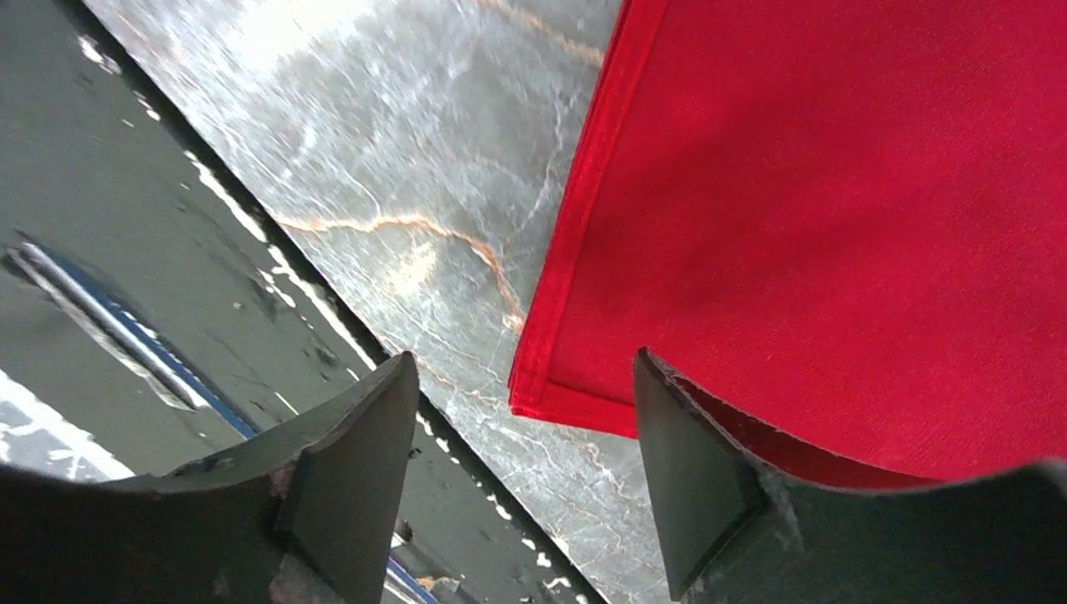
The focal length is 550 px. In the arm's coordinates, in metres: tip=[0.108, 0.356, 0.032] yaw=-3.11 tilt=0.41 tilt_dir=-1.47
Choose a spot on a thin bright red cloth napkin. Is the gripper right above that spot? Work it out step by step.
Thin bright red cloth napkin: pixel (809, 239)
Going straight down, the gripper lands at: (528, 321)
Error right in the image ≈ 0.080 m
Error up in the image ≈ 0.028 m
Image right, in the arm's axes = (cos(yaw), sin(yaw)) = (cos(-3.11), sin(-3.11)) = (-1.000, -0.032)
Image up, in the arm's axes = (-sin(yaw), cos(yaw)) = (0.032, -1.000)
Move = error right × image right + error up × image up = 0.080 × (-1.000, -0.032) + 0.028 × (0.032, -1.000) = (-0.079, -0.031) m
Goal = tip + move = (0.108, 0.356) + (-0.079, -0.031) = (0.029, 0.325) m
Distance to move = √((-0.079)² + (-0.031)²) = 0.085 m
Lined up (within 0.02 m)? 0.085 ≥ 0.02, so no
